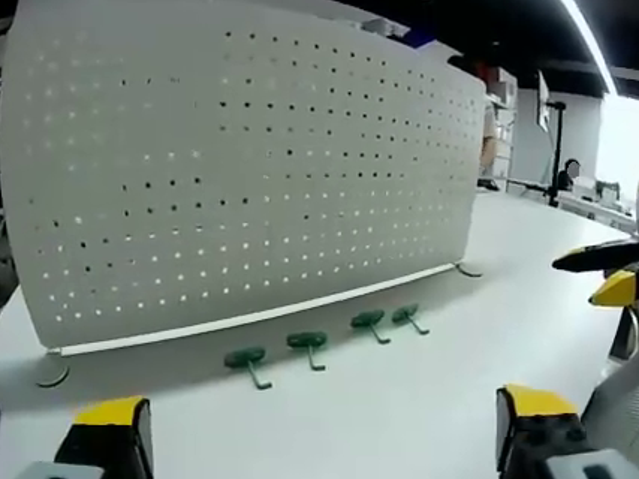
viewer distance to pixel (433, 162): 47.3 cm
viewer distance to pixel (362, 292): 47.4 cm
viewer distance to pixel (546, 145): 390.8 cm
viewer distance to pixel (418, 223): 49.8 cm
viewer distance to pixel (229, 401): 25.5 cm
